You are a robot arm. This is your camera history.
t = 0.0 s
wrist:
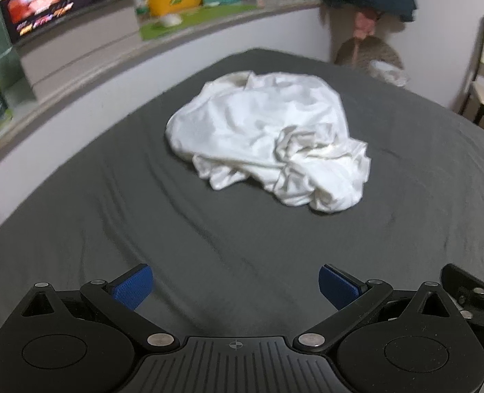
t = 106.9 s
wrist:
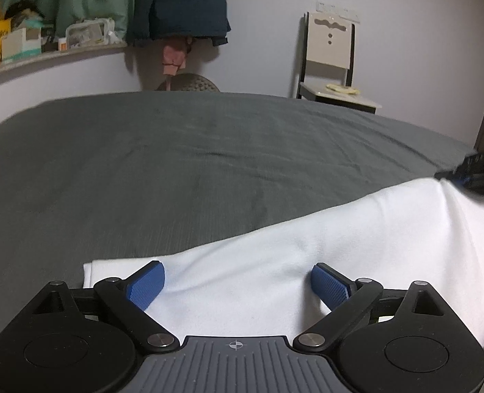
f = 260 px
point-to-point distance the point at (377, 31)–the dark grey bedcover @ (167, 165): 1.932 m
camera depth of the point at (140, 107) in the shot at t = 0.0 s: 0.582 m
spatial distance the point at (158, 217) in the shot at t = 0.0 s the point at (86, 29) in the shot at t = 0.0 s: 0.417 m
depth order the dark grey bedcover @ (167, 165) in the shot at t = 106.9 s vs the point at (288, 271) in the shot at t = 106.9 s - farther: The dark grey bedcover @ (167, 165) in the shot at t = 106.9 s
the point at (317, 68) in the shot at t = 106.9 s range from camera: 1.535 m
